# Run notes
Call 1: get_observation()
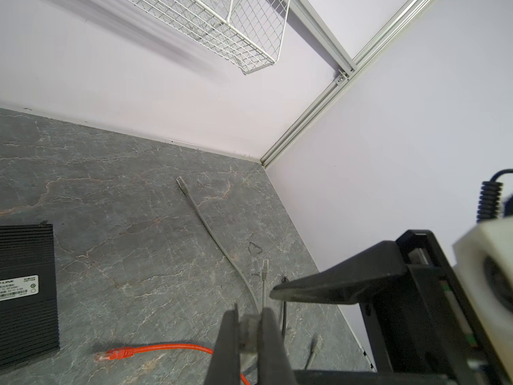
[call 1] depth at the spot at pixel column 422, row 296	128 mm
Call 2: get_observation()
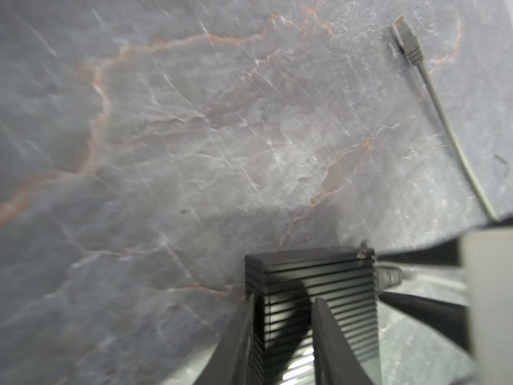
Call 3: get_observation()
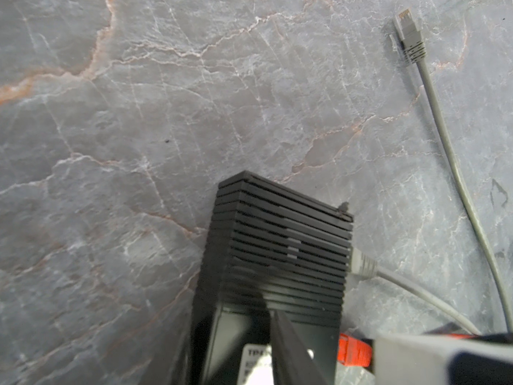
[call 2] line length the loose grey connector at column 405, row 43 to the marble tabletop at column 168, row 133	221 mm
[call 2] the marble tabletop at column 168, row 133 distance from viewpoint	110 mm
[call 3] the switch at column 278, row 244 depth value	105 mm
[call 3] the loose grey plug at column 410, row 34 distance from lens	228 mm
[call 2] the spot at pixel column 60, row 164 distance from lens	95 mm
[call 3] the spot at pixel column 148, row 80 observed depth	107 mm
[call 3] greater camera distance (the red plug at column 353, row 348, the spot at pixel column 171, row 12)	the red plug at column 353, row 348
